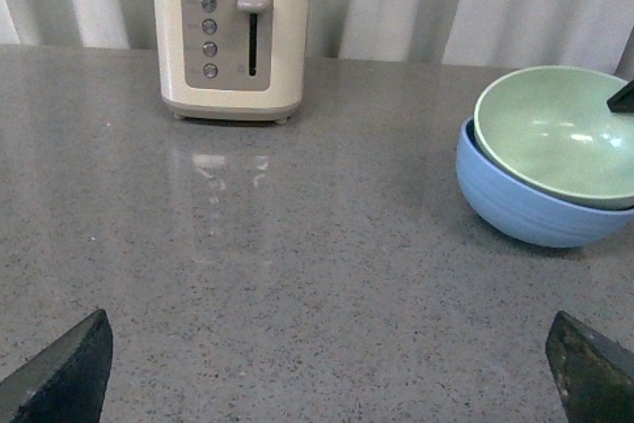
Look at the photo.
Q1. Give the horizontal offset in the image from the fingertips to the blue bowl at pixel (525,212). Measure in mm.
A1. 154 mm to the right

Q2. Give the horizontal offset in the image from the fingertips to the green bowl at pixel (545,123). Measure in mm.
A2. 208 mm to the right

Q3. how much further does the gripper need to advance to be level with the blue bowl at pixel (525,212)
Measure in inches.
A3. 8.6 in

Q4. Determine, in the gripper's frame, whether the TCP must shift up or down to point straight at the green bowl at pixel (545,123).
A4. down

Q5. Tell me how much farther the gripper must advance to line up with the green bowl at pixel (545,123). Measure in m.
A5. 0.322 m

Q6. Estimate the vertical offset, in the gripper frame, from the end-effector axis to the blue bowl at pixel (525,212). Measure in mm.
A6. 96 mm down

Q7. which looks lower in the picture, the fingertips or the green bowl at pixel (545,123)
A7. the fingertips

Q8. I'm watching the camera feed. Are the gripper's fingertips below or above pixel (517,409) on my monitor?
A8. above

